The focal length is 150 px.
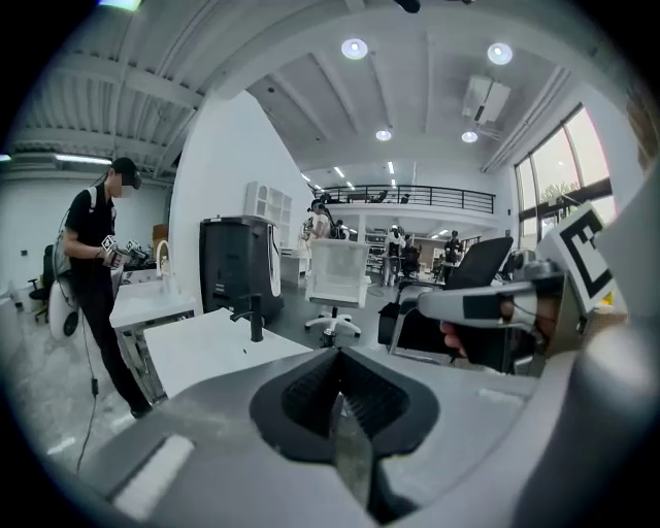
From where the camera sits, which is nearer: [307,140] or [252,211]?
[252,211]

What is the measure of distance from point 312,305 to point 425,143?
22.117 ft

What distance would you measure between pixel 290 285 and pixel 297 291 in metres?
0.435

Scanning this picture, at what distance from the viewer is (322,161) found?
19.021 ft

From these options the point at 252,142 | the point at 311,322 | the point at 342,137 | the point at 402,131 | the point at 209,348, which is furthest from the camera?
the point at 342,137

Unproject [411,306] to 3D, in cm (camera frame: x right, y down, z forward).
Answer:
(32.0, 16.1, 59.3)

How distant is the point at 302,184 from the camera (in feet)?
12.310

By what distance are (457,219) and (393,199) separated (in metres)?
2.522

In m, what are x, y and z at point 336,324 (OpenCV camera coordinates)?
(0.025, 0.541, 1.437)

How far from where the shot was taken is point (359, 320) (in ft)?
5.751

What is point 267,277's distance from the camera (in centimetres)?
142.7

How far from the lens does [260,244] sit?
50.95 inches

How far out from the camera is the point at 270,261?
146.8cm

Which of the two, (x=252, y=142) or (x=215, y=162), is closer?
(x=215, y=162)

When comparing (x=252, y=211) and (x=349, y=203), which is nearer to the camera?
(x=252, y=211)

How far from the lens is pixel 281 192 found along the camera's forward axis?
110.34 inches

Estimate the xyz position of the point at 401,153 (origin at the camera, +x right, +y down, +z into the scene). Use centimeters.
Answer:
(253.7, -432.1, 480.8)

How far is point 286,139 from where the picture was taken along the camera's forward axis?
538.8cm

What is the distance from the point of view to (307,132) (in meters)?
5.104

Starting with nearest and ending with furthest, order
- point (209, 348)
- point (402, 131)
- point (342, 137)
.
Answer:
point (209, 348) → point (402, 131) → point (342, 137)

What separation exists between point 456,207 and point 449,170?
1.845 metres

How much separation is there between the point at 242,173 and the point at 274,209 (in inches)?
34.84

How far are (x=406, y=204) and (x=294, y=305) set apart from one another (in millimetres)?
4896
